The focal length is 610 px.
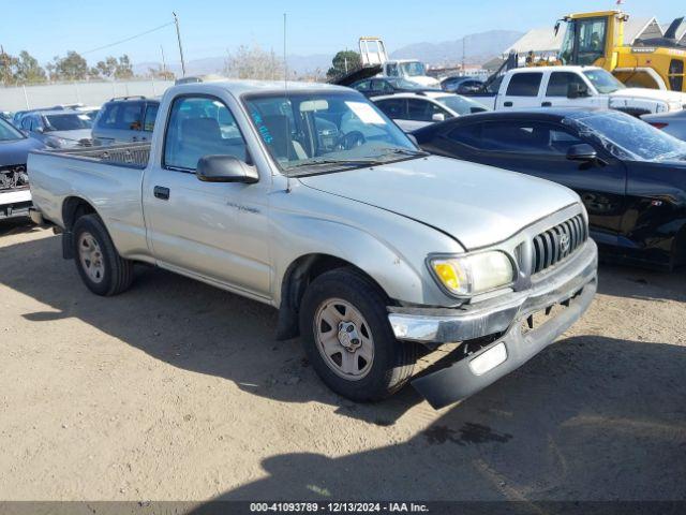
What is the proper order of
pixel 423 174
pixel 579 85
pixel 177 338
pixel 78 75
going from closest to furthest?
1. pixel 423 174
2. pixel 177 338
3. pixel 579 85
4. pixel 78 75

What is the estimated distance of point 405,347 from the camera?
337 cm

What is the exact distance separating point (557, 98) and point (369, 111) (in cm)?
985

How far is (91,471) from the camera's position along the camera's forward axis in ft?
10.5

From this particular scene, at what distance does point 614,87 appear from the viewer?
13539 mm

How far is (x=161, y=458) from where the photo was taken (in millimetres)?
3285

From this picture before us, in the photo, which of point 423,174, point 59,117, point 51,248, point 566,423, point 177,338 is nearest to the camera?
point 566,423

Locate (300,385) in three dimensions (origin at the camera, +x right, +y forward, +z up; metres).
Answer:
(-0.28, 3.95, -0.83)

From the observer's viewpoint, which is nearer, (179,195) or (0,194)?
(179,195)

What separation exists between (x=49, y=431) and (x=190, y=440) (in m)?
0.88

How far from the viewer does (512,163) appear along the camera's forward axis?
639 cm

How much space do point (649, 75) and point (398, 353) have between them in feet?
53.1

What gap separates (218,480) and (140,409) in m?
0.94

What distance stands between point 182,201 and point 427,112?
8482mm

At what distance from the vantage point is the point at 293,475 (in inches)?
122

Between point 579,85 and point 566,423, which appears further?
point 579,85

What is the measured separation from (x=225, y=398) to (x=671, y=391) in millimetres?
2738

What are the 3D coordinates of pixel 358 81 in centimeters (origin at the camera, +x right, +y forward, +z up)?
(53, 2067, 600)

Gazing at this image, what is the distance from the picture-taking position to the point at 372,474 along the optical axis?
307 centimetres

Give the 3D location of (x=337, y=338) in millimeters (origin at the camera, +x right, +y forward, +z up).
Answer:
(-35, 3658, -487)

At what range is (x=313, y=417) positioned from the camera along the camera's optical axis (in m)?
3.59

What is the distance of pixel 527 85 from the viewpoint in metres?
13.8

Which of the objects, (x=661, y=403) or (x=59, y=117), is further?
(x=59, y=117)
